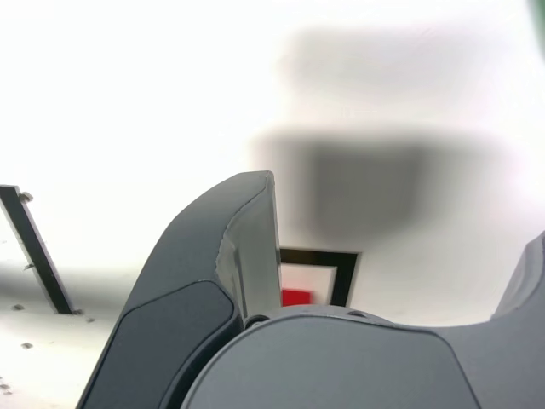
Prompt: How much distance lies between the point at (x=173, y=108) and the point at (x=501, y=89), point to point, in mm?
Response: 196 mm

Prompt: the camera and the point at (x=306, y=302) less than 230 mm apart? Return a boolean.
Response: false

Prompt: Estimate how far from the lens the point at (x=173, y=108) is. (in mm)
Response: 211 mm

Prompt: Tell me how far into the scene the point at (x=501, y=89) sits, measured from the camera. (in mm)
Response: 189 mm

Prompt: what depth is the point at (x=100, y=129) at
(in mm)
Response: 222 mm

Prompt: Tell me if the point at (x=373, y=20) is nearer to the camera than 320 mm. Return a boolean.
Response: true

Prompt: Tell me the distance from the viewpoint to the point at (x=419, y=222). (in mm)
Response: 241 mm

